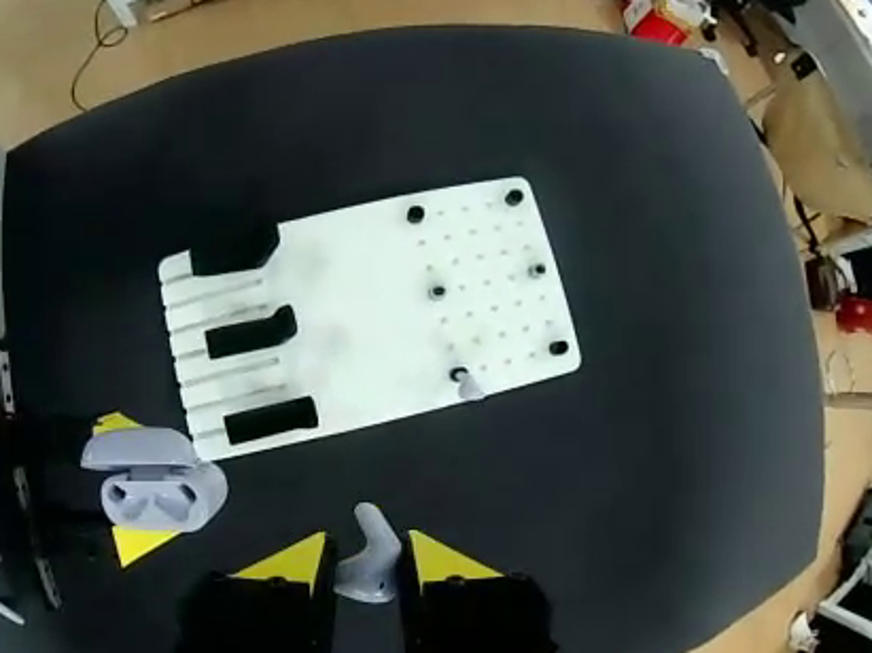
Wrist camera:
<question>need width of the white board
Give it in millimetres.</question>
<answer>158</answer>
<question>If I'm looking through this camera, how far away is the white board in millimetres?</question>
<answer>315</answer>
